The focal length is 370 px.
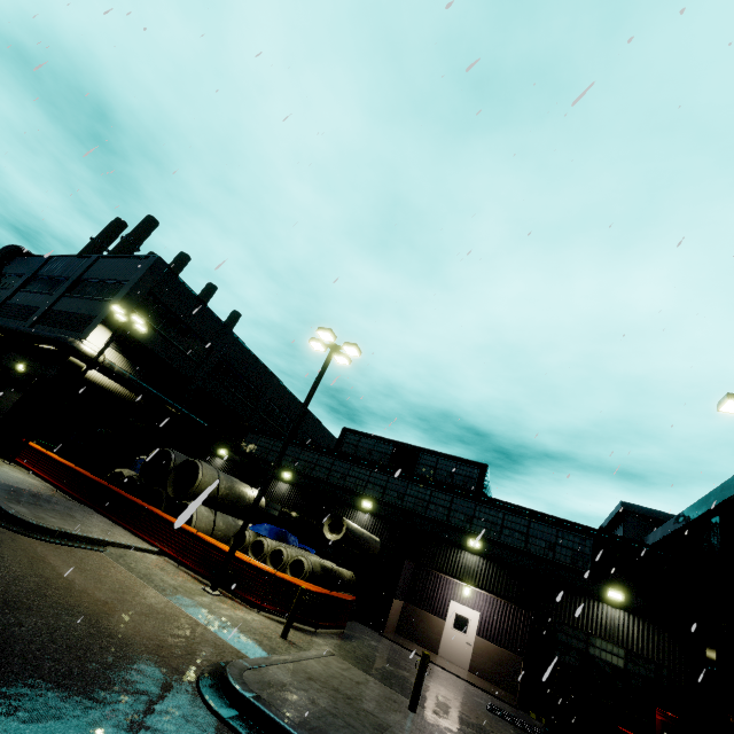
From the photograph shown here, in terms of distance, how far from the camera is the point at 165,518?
1443cm

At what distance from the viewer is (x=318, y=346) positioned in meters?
16.5

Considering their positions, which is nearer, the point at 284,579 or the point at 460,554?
the point at 284,579

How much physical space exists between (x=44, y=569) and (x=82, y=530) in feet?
13.3

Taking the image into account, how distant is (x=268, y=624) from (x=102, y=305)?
23.8 metres

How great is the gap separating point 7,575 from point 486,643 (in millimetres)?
18991

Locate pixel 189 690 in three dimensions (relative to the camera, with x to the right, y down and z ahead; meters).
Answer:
(-2.93, 5.35, 6.06)

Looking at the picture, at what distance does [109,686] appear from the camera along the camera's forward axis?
208 inches

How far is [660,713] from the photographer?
1291 centimetres

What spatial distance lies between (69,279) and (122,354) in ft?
32.7

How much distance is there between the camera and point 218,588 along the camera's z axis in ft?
41.8

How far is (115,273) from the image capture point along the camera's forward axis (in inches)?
1077

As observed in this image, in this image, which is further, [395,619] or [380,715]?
[395,619]

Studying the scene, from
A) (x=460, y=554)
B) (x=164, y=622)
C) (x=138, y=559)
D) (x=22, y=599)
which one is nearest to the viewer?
(x=22, y=599)

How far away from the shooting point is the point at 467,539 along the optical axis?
18641 millimetres

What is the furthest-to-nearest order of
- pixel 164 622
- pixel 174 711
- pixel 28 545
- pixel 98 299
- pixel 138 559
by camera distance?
pixel 98 299 > pixel 138 559 > pixel 28 545 > pixel 164 622 > pixel 174 711

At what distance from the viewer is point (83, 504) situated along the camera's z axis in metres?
16.3

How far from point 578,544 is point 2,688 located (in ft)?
64.5

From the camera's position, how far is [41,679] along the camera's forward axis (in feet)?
15.8

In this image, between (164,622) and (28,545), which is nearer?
(164,622)

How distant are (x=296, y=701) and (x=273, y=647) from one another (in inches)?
124

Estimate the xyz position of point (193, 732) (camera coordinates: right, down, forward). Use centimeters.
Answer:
(-241, 507, 510)

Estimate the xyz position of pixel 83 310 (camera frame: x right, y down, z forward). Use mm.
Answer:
(-19892, -3978, 25719)
